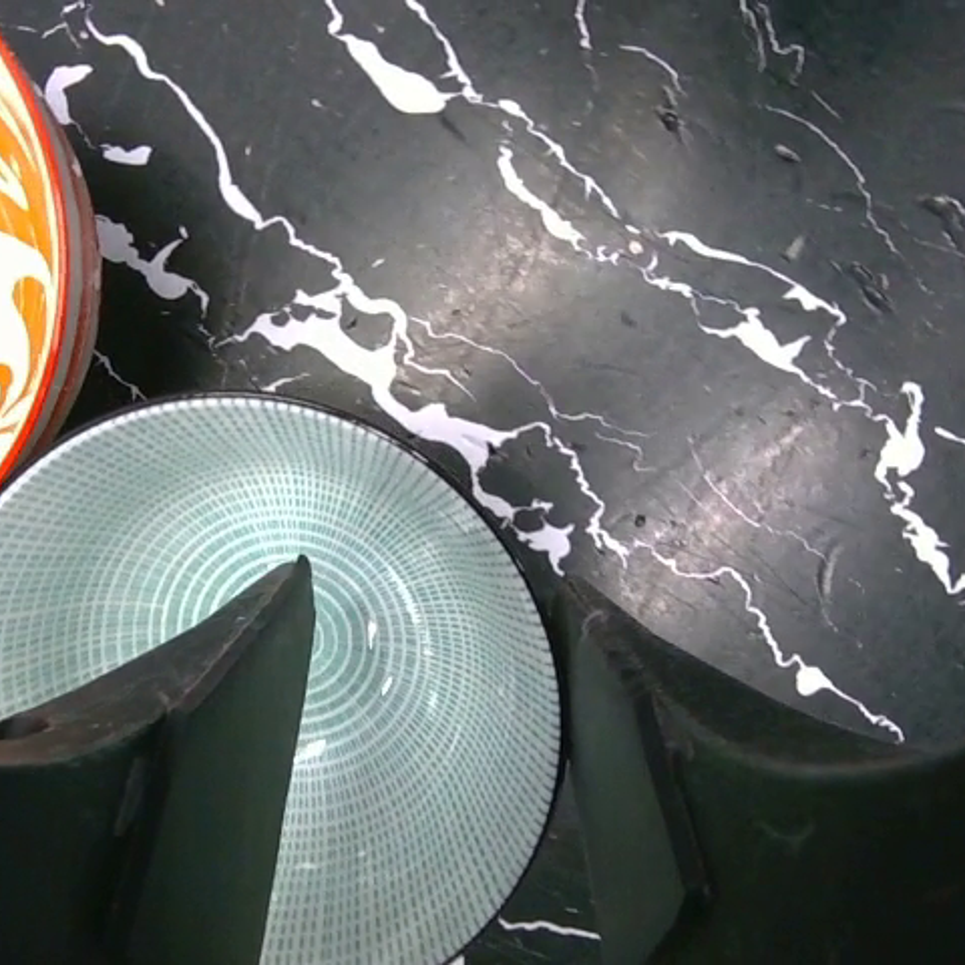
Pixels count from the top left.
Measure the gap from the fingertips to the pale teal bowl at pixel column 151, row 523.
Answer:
That's about 5.6 cm.
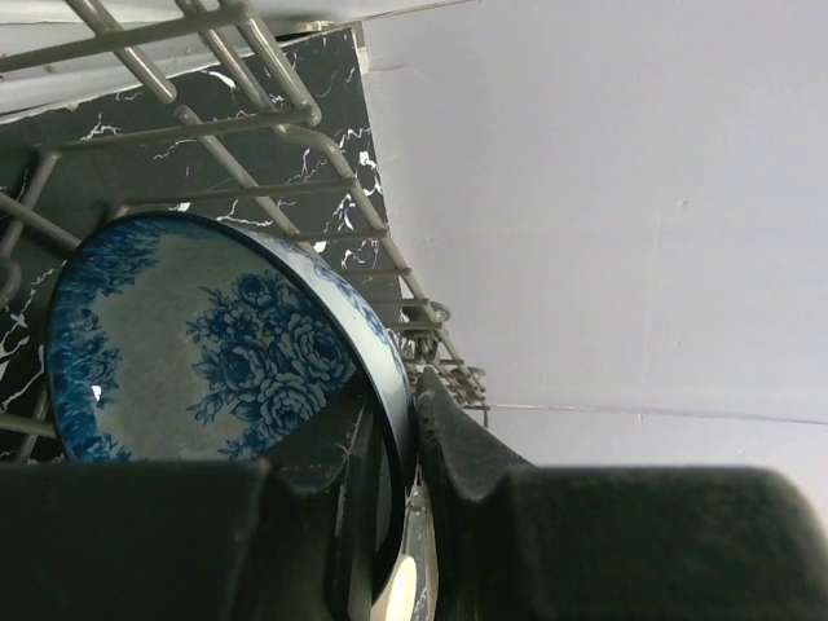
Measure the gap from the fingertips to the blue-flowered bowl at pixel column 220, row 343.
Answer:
That's about 5.5 cm.
